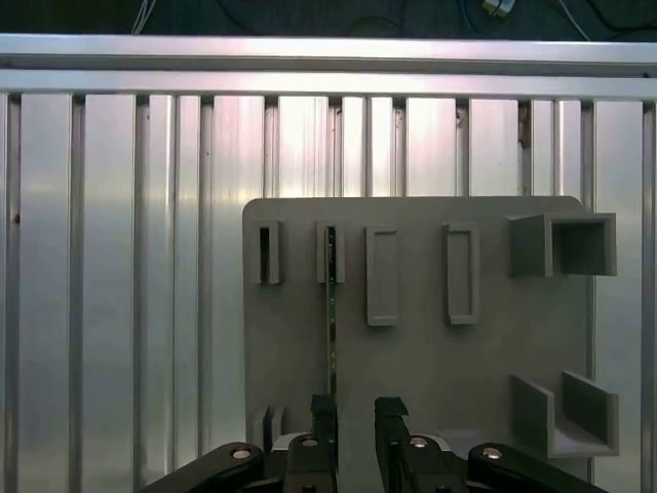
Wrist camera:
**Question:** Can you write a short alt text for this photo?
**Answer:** Gripper over a grey fixture plate on ribbed metal

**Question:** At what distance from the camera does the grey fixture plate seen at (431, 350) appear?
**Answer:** 9.6 inches

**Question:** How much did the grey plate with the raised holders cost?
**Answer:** The photo doesn't show what the plate cost, so I can't tell.

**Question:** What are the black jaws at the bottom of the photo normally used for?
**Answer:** Gripping and holding objects

